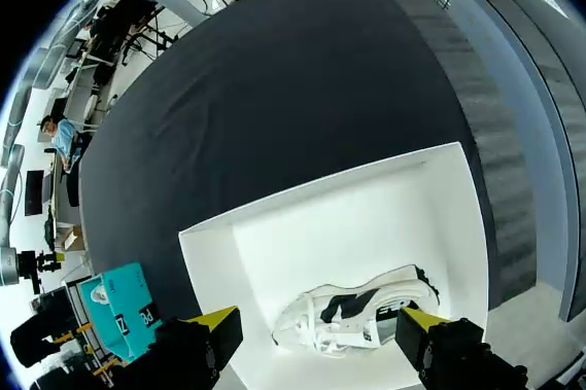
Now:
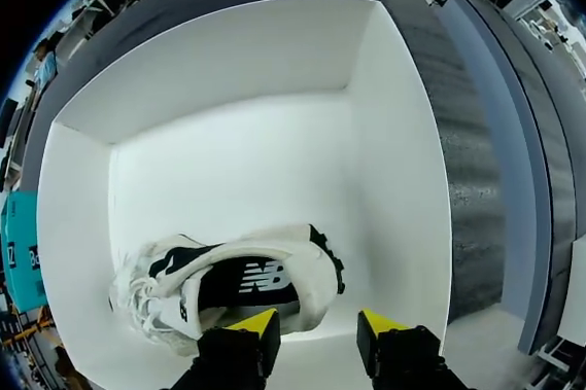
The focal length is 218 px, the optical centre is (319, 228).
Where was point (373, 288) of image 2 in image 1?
[451, 293]
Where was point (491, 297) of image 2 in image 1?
[528, 284]
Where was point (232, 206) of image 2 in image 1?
[362, 261]
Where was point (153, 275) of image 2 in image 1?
[328, 319]
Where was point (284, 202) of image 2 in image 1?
[396, 253]
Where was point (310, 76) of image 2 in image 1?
[399, 164]
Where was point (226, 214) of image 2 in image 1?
[359, 267]
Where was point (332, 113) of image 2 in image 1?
[416, 185]
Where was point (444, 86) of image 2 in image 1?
[486, 130]
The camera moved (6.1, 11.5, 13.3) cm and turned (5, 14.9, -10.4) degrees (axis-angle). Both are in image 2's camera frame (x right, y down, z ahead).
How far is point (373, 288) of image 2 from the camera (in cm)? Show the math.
Same point in image 1: (451, 293)
Lens distortion: too large to triangulate
Depth by eye ≈ 23.0 cm
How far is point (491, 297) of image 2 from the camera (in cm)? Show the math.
Same point in image 1: (528, 284)
Lens distortion: too large to triangulate
Depth by eye ≈ 25.8 cm
